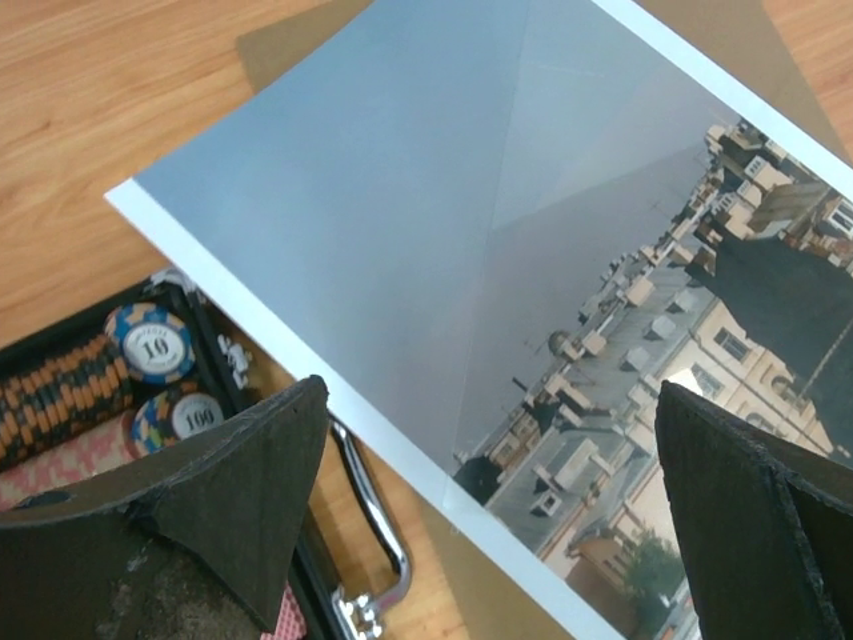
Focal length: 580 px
Query: Exceeds 1.8 inches in width: the poker chip at (148,332)?
Result: No.
Query: At what distance from the camera does the poker chip at (148,332) appear? Round it.
Result: 11 inches.
Query: How far is the chrome handle at (360,612) from me, looking through this camera? Round it.
Result: 11 inches.
Query: Estimate the distance that separates the poker chip at (148,332) and the chrome handle at (360,612). Round it.
Result: 7 inches.
